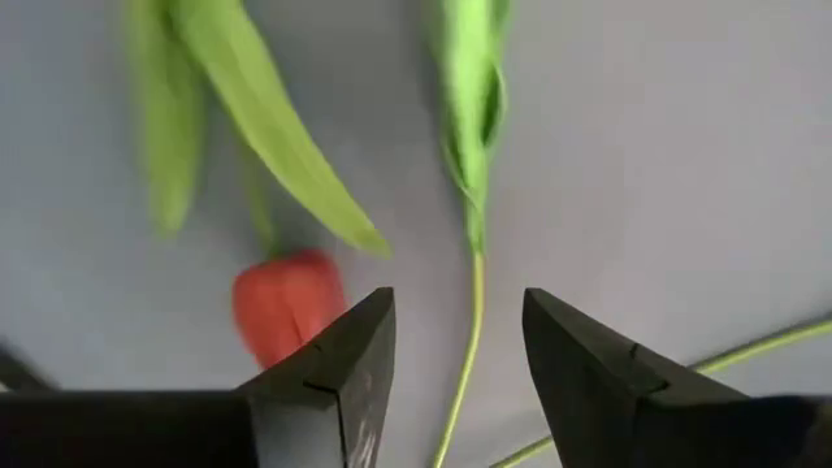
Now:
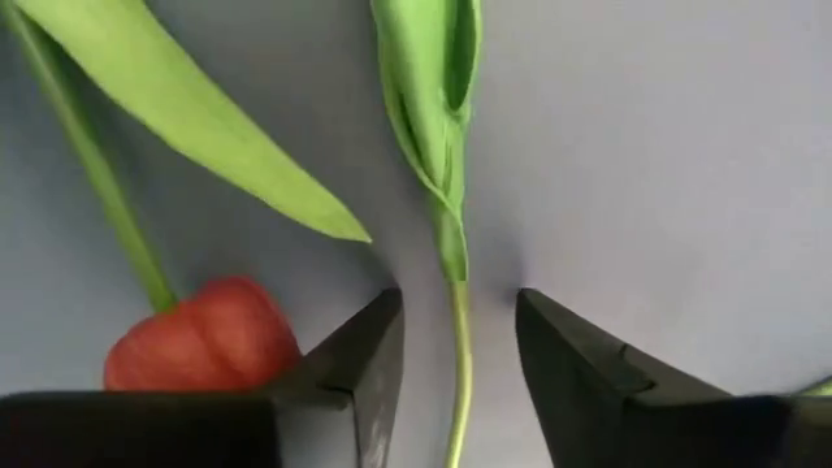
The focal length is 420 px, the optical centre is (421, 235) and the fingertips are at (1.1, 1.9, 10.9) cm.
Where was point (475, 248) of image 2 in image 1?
[493, 224]
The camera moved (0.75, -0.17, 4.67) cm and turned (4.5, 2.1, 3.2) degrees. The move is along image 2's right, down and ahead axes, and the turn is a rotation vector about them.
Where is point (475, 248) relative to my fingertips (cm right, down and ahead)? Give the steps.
Match in image 1: (493, 224)
Lens distortion: small
Without the rotation = (493, 224) rotated by (-4.5, -2.1, -3.2) degrees = (477, 253)
Shift in y = 253 − 248 = 5 px, too small to triangulate
Depth by eye ≈ 10.5 cm
Right of the camera = (x − centre x) × depth / focal length = (475 − 421) × 10.5 / 420 = 1.4 cm
Down from the camera = (y − centre y) × depth / focal length = (248 − 235) × 10.5 / 420 = 0.3 cm
From the fingertips = (right, down, depth) − fingertips = (1.4, 0.3, 10.5) − (1.1, 1.9, 10.9) = (0.3, -1.6, -0.4) cm
Between the fingers? maybe
